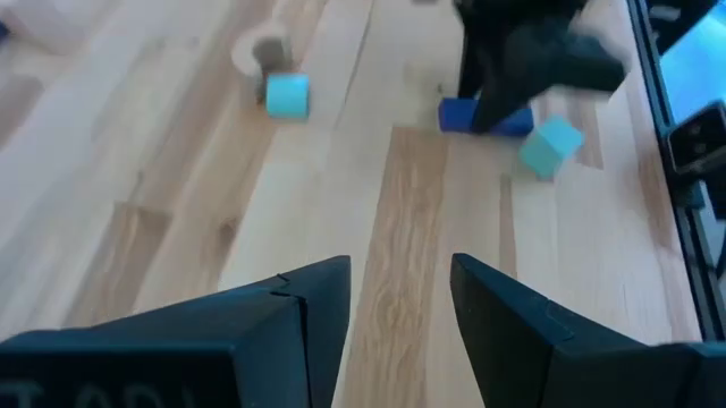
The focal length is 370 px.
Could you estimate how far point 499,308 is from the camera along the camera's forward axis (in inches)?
2.89

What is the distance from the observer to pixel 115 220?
0.784ft

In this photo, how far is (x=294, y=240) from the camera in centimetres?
24.6

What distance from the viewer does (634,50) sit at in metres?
0.375

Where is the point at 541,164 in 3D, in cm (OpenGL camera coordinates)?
(13.5, 3.3, -28.3)

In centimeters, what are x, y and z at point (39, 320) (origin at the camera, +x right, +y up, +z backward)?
(-18.8, -6.5, -20.8)

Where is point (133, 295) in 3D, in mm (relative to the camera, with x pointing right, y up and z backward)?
(-141, -53, -220)

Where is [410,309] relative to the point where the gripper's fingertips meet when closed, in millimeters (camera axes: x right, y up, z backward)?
(18, -46, -125)

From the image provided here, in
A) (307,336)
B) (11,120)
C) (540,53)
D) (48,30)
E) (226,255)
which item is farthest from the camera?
(48,30)

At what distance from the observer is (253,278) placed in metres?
0.233

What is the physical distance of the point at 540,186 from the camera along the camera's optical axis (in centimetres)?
28.7

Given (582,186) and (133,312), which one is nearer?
(133,312)

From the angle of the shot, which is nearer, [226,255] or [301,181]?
[226,255]

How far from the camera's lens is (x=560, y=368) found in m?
0.055

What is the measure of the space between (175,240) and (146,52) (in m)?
0.175

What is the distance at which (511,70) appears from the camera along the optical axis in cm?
19.6

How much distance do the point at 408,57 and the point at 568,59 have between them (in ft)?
0.578

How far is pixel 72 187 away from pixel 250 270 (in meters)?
0.136

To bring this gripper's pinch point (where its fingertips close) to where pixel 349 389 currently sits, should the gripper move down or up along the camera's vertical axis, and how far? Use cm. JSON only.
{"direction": "down", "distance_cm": 8.6}

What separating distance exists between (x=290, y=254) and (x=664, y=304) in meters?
0.260

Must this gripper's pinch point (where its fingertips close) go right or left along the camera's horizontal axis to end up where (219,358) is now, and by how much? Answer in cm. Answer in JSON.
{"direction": "left", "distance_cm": 2.4}

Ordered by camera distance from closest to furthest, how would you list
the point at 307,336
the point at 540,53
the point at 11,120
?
the point at 307,336
the point at 540,53
the point at 11,120

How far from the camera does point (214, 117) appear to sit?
0.283 m

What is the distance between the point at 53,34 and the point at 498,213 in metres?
0.385

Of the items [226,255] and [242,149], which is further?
[242,149]

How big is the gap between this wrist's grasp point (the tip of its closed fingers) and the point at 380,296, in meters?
0.132

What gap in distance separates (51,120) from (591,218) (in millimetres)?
409
